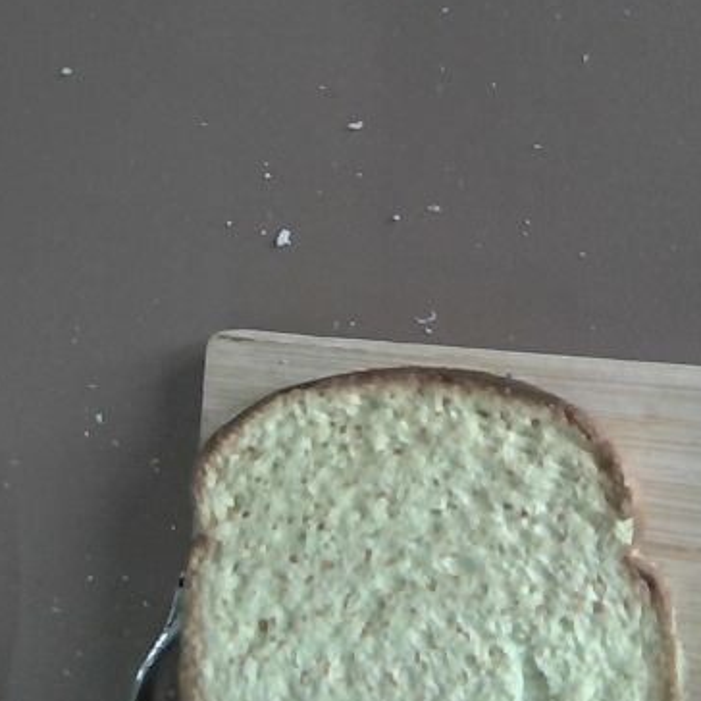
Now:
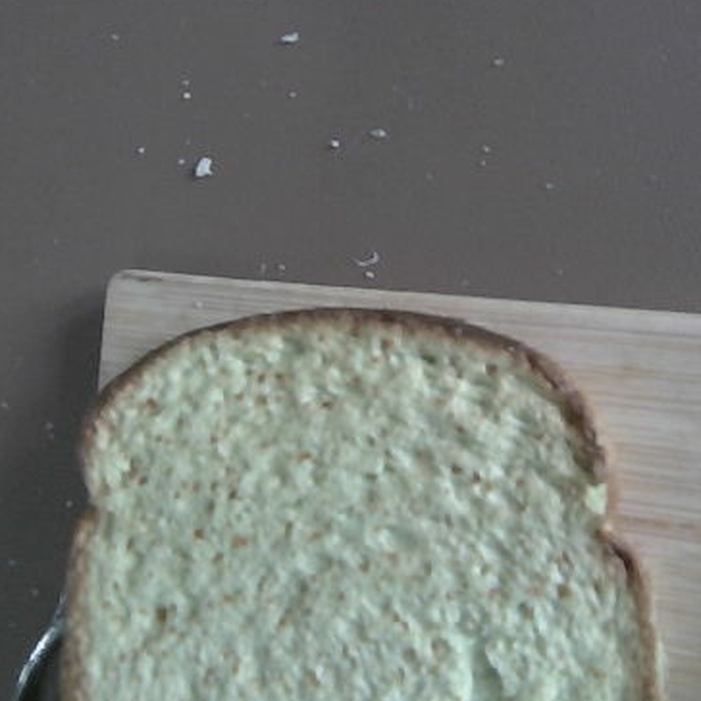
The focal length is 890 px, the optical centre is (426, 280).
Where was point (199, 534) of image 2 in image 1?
[293, 559]
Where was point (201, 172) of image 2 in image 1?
[281, 242]
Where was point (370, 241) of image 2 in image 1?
[429, 302]
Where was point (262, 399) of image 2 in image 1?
[344, 447]
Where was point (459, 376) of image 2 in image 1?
[508, 428]
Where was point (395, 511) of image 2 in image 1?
[457, 540]
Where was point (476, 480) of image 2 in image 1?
[524, 515]
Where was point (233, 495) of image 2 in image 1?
[322, 527]
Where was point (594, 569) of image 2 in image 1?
[623, 589]
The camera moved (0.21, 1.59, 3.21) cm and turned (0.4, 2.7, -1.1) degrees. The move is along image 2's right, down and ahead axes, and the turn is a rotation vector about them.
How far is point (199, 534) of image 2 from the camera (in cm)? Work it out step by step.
In image 1: (293, 559)
Lens distortion: small
Corrected for the turn = (293, 559) rotated by (-0.4, -2.7, 1.1) degrees = (244, 565)
Disparity in x = 244 - 199 = 45 px
Pixels from centre = 244 - 426 = -182 px
Depth = (focal length * move right - pixels from centre * move ahead) / disparity = (890 * 0.21 - (-182) * 3.21) / 45 = (186.9 - (-584.22)) / 45 = 771.12 / 45 = 17.1 cm
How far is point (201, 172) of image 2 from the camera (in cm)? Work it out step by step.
In image 1: (281, 242)
Lens distortion: small
Corrected for the turn = (281, 242) rotated by (-0.4, -2.7, 1.1) degrees = (238, 245)
Disparity in y = 245 - 172 = 73 px
Pixels from centre = 245 - 280 = -35 px
Depth = (focal length * move down - pixels from centre * move ahead) / disparity = (890 * 1.59 - (-35) * 3.21) / 73 = (1415.1 - (-112.35)) / 73 = 1527.45 / 73 = 20.9 cm
